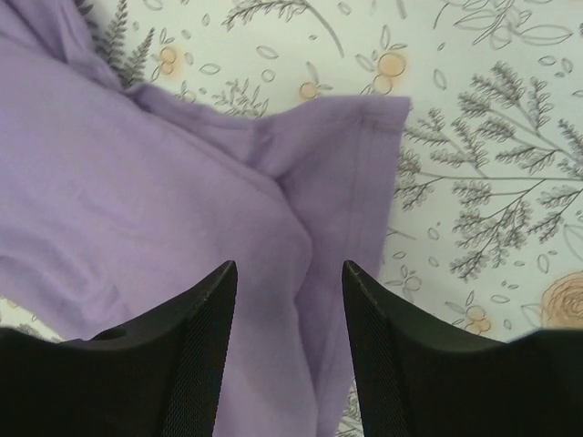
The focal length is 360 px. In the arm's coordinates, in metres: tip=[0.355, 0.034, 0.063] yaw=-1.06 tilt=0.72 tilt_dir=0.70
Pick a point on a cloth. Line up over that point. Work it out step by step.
Cloth: at (134, 187)
Spot straight below the gripper: (300, 247)
Error right in the picture ≈ -0.094 m
Error up in the picture ≈ 0.029 m
Picture right, in the arm's axes = (cos(yaw), sin(yaw)) = (cos(-1.06), sin(-1.06)) = (0.489, -0.872)
Picture up, in the arm's axes = (-sin(yaw), cos(yaw)) = (0.872, 0.489)
Move = error right * picture right + error up * picture up = -0.094 * (0.489, -0.872) + 0.029 * (0.872, 0.489) = (-0.021, 0.096) m
Target = tip + move = (0.355, 0.034) + (-0.021, 0.096) = (0.334, 0.130) m
Distance to move = sqrt((-0.021)^2 + 0.096^2) = 0.098 m
Lined up before the move (within 0.02 m)? 0.098 >= 0.02, so no
